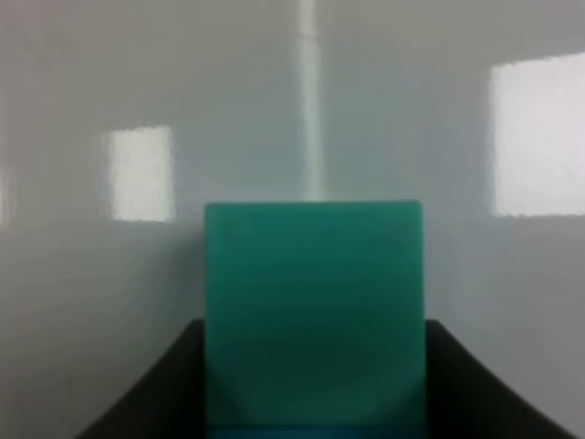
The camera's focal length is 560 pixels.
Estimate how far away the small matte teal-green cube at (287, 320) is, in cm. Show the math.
Physical size ≈ 4.5 cm
Edges: (205, 321), (424, 319)
Apparent size = √((424 − 205)² + (321 − 319)²) = 219 px
Depth = focal length × physical size / apparent size = 560 × 4.5 / 219 = 11.5 cm
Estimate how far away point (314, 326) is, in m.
0.115
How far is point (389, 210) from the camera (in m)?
0.117
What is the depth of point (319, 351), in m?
0.114
